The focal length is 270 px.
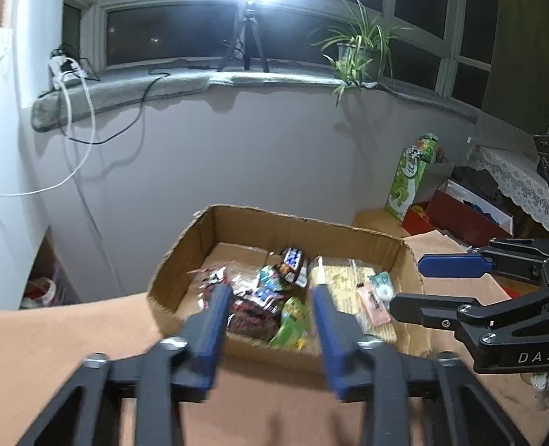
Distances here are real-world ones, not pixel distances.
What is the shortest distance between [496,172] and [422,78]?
1089 millimetres

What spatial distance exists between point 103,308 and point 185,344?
24.9 cm

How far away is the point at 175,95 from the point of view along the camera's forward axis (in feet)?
1.690

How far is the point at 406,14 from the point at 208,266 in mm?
1919

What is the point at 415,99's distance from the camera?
733 millimetres

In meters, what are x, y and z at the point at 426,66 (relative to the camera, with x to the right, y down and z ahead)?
(1.133, -1.157, 1.532)

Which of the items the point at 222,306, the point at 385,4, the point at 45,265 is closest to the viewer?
the point at 222,306

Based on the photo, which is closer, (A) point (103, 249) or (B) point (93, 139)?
(B) point (93, 139)

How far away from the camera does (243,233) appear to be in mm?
354

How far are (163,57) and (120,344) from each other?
4.270ft

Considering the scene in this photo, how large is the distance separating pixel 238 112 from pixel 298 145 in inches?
7.50

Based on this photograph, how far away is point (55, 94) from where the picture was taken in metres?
0.394

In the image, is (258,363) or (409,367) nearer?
(409,367)

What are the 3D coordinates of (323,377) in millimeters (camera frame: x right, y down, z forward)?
(48, 149, 229)

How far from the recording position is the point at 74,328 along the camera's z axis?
22.5cm

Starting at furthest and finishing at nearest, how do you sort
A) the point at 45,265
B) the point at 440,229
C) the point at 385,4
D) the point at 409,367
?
1. the point at 385,4
2. the point at 440,229
3. the point at 45,265
4. the point at 409,367

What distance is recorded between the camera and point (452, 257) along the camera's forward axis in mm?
167

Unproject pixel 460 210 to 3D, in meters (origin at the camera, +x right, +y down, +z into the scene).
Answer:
(0.575, -0.037, 0.694)

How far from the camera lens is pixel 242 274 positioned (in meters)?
0.321

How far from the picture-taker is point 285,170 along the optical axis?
0.727 metres

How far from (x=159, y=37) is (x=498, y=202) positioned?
1662 mm

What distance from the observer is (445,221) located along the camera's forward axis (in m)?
0.749

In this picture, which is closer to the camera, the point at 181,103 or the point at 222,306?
the point at 222,306
